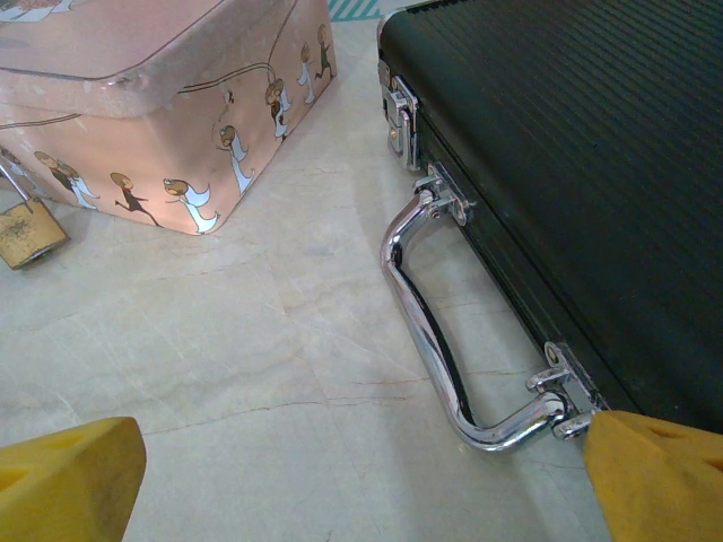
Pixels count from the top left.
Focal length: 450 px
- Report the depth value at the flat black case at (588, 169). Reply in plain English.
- Its depth is about 12.9 centimeters.
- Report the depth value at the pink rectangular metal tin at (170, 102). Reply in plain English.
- Its depth is about 18.0 centimeters.
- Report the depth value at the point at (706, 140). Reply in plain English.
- Its depth is about 13.0 centimeters.
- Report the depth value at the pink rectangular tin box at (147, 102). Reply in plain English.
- Its depth is about 17.1 centimeters.
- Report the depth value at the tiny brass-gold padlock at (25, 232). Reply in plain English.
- Its depth is about 22.1 centimeters.
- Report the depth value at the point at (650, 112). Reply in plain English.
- Its depth is about 14.1 centimeters.
